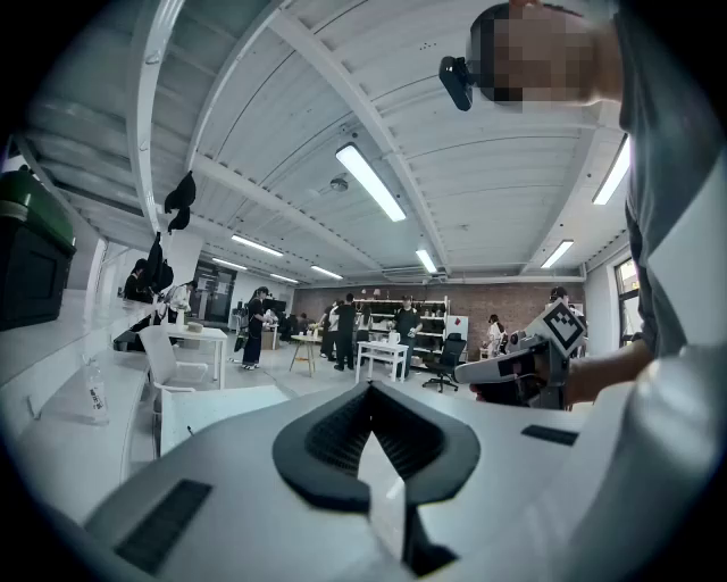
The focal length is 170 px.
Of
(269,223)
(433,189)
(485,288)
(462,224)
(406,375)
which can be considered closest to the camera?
(433,189)

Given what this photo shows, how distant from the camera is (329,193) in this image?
227.5 centimetres

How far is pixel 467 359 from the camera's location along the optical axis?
153.94 inches

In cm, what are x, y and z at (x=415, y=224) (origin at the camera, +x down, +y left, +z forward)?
(-120.6, -82.7, 280.1)

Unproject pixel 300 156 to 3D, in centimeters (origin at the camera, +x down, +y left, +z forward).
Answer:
(-161.7, 78.8, 161.8)

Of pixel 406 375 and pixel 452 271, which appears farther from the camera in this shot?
pixel 452 271

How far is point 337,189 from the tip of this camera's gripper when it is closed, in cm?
195.2

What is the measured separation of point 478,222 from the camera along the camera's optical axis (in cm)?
239.2

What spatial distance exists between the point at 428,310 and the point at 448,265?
1.27 m

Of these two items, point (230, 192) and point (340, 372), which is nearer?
point (230, 192)

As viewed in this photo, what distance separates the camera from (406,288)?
5211 mm

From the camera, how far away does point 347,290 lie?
5650 millimetres

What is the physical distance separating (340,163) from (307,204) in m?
1.05

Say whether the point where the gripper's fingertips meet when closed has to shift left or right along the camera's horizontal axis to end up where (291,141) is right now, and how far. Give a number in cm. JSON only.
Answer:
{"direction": "left", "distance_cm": 83.5}

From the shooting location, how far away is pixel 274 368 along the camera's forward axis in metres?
2.99

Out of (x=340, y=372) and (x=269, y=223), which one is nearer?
(x=269, y=223)

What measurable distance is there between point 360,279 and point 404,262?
1774 millimetres

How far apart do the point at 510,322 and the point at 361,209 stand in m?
4.44

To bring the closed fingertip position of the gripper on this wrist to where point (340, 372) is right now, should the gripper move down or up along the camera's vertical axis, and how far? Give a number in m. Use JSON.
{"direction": "down", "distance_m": 1.685}

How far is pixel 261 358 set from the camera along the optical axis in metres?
3.44

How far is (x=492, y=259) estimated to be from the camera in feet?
11.55

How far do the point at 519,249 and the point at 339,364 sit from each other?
469.4cm

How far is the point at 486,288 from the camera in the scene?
13.546ft

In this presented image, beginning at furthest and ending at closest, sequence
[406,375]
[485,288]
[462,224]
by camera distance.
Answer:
[485,288] → [406,375] → [462,224]

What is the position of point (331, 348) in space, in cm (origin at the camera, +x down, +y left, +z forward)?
(147.4, 98.0, 443.4)

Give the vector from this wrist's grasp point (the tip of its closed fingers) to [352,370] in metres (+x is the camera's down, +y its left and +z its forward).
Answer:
(1.755, 0.359, 3.737)

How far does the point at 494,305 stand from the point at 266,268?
274.80 inches
